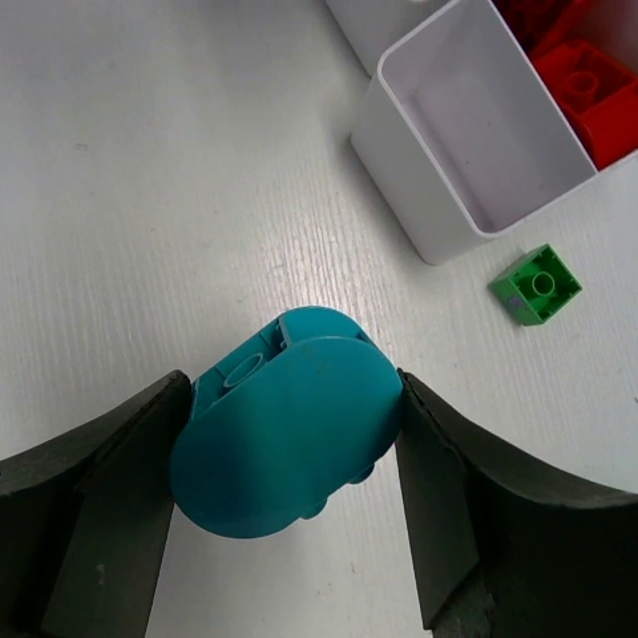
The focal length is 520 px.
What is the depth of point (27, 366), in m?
0.263
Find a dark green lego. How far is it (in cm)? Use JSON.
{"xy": [536, 286], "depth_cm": 29.2}
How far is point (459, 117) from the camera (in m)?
0.269
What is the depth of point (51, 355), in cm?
26.5
